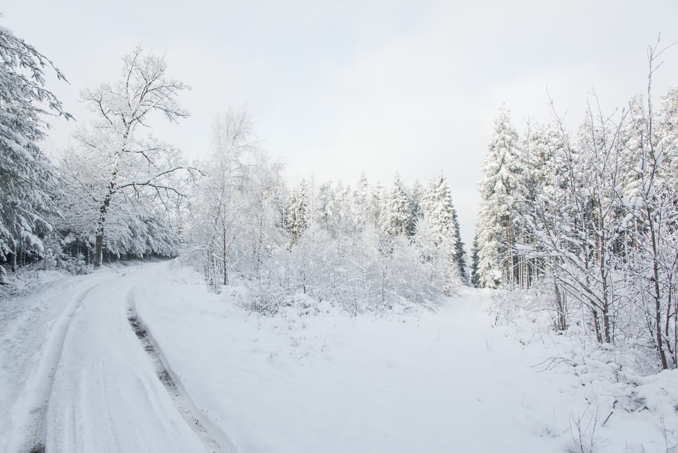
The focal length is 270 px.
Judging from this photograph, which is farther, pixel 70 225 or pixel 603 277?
pixel 70 225

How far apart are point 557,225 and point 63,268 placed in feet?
82.9

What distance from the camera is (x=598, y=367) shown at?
4.22 m

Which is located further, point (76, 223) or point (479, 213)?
point (479, 213)

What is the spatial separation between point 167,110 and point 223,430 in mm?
20312

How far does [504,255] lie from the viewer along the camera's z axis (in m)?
6.36

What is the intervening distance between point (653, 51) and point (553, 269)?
372 centimetres

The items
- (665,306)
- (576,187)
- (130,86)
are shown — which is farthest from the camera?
(130,86)

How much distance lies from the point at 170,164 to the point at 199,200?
4.26 m

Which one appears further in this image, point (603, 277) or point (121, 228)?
point (121, 228)

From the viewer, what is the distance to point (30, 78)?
26.2ft

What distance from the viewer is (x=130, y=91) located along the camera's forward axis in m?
18.6

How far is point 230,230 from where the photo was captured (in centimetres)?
1368

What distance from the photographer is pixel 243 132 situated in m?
15.7

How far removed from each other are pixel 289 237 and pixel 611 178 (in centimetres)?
2130

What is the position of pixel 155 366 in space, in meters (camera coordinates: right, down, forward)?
(-2.91, 2.22, 4.35)

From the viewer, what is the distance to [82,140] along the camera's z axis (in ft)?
61.5

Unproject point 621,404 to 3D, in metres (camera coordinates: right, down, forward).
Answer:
(3.54, 2.23, 3.43)

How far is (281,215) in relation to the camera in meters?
23.5

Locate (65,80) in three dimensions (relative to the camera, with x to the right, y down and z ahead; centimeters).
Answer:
(-799, -426, 801)

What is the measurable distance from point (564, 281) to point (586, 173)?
6.28ft

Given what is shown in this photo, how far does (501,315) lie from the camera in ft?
37.9

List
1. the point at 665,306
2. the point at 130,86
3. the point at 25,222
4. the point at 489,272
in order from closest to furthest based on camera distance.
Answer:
1. the point at 665,306
2. the point at 25,222
3. the point at 130,86
4. the point at 489,272
